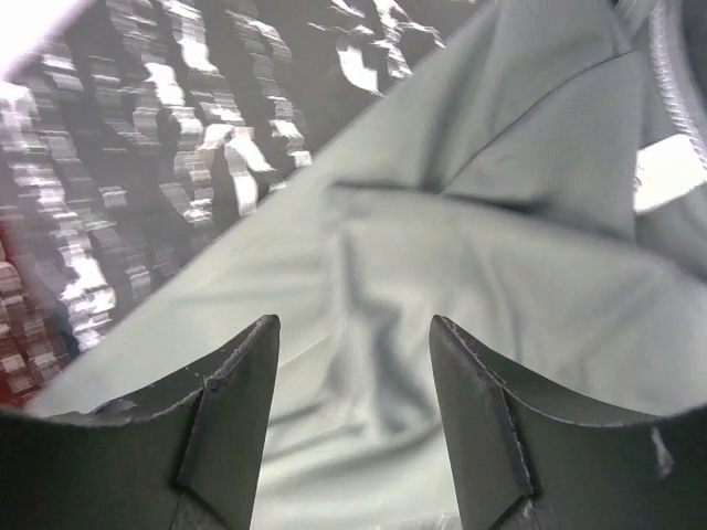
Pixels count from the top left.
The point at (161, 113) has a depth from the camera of 30.1 centimeters.
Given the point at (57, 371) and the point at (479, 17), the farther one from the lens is the point at (57, 371).
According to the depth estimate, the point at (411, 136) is 23.0 centimeters from the camera.
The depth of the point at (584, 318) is 21.4 centimeters.
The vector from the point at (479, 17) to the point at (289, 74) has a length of 10.9 centimeters.
